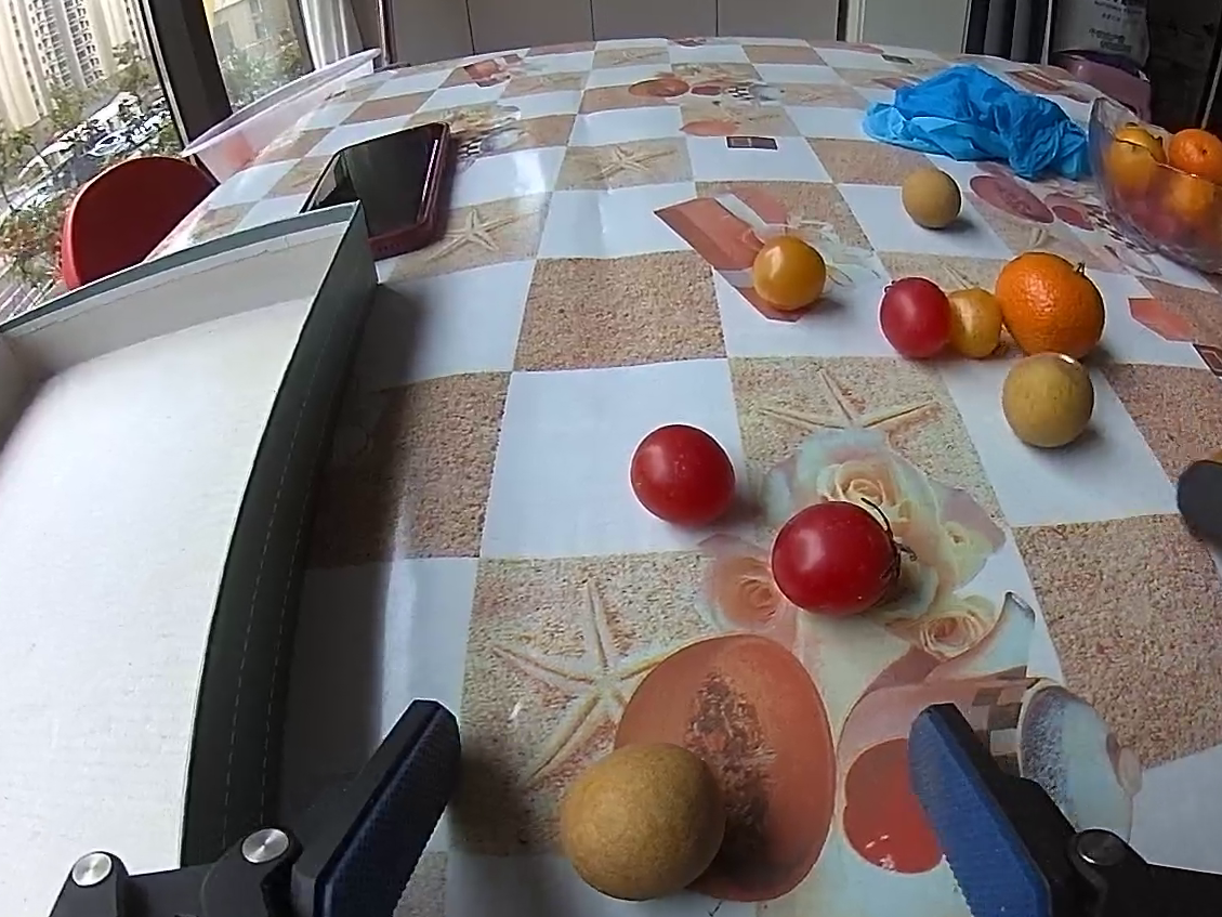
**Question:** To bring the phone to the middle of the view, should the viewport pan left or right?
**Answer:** left

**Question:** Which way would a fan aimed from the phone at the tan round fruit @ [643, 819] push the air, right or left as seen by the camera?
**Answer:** right

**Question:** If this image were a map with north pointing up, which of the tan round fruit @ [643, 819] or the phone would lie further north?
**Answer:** the phone

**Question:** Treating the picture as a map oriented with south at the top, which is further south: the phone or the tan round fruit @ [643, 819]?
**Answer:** the phone

